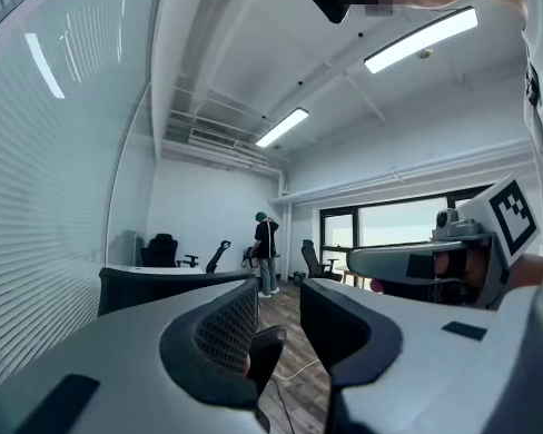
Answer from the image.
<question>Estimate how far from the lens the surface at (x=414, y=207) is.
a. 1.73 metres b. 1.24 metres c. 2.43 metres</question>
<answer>c. 2.43 metres</answer>
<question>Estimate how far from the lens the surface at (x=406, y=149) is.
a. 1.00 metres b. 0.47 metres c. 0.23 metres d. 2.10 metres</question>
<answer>d. 2.10 metres</answer>
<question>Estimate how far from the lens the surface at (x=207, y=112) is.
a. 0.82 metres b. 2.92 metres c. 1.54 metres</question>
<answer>b. 2.92 metres</answer>
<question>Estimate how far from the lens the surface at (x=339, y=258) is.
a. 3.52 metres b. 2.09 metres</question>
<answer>a. 3.52 metres</answer>
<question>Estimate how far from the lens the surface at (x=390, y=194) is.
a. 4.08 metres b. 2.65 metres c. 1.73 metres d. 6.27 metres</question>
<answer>b. 2.65 metres</answer>
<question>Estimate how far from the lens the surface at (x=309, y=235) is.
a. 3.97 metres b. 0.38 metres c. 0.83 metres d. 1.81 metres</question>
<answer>a. 3.97 metres</answer>
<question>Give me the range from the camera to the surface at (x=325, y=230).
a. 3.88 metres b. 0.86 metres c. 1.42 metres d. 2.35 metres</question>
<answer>a. 3.88 metres</answer>
